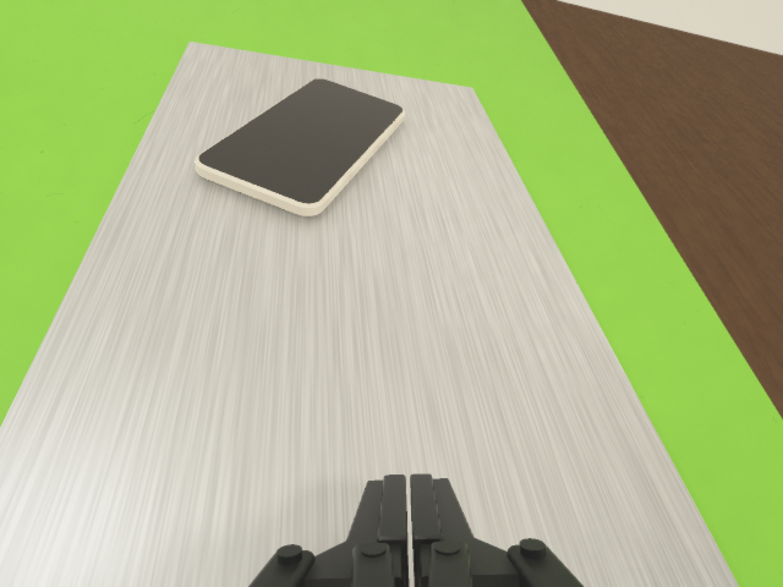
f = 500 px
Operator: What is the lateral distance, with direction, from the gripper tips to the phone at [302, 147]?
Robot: left: 6.1 centimetres
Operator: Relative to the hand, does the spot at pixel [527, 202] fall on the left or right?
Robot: right
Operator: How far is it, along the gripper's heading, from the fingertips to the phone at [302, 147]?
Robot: 16.0 centimetres
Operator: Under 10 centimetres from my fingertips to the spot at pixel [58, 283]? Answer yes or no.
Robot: no
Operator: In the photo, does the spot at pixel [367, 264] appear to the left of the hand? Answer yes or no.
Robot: yes
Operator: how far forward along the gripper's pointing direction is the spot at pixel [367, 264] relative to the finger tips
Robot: 11.1 centimetres
